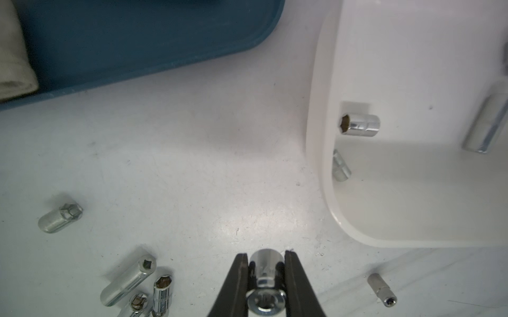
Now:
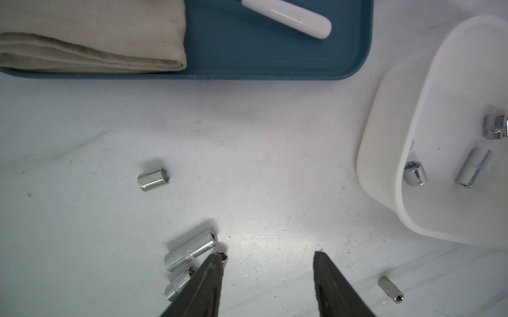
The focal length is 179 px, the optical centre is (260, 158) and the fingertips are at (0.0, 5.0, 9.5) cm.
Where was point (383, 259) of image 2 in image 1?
[369, 255]
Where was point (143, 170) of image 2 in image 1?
[51, 209]
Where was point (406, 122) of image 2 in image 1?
[328, 89]
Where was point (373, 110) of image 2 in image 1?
[314, 77]
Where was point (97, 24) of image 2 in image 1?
out of view
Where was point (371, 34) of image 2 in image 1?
out of view
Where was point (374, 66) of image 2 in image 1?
[309, 13]
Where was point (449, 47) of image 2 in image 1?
out of view
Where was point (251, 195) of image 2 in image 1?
[183, 213]
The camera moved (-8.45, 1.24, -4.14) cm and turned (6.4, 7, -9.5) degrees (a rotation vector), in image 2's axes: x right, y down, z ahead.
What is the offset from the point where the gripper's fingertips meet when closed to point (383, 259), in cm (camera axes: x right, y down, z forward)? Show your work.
Same point in image 1: (369, 255)
Lens distortion: small
Without the rotation = (369, 255) rotated by (-6.4, -7, 9.5) degrees = (329, 291)
Parallax in x = 329 - 383 = -54 px
Pixels from centre = 329 - 260 = 69 px
Depth = (focal length * move right - pixels from centre * move ahead) / parallax = (179 * (-8.45) - 69 * (-4.14)) / (-54) = (-1512.55 - (-285.66)) / (-54) = -1226.89 / (-54) = 22.7 cm
Right of the camera: about 15.7 cm
Down from the camera: about 12.1 cm
Offset = (right, down, depth) - fingertips = (15.7, 12.1, 22.7) - (0.0, 5.0, 9.5) = (15.7, 7.1, 13.2) cm
If I closed now, would that point be between the fingertips? no
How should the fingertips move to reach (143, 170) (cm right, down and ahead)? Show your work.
Same point in image 1: (51, 209)
Lens distortion: small
Without the rotation = (51, 209) rotated by (-6.4, -7, 9.5) degrees = (-27, 197)
Parallax in x = -27 - 143 = -170 px
Pixels from centre = -27 - 260 = -287 px
Depth = (focal length * move right - pixels from centre * move ahead) / parallax = (179 * (-8.45) - (-287) * (-4.14)) / (-170) = (-1512.55 - 1188.18) / (-170) = -2700.73 / (-170) = 15.9 cm
Right of the camera = (x - centre x) * depth / focal length = (143 - 260) * 15.9 / 179 = -10.4 cm
Down from the camera = (y - centre y) * depth / focal length = (170 - 158) * 15.9 / 179 = 1.1 cm
Offset = (right, down, depth) - fingertips = (-10.4, 1.1, 15.9) - (0.0, 5.0, 9.5) = (-10.4, -3.9, 6.4) cm
If I closed now, would that point be between the fingertips? no
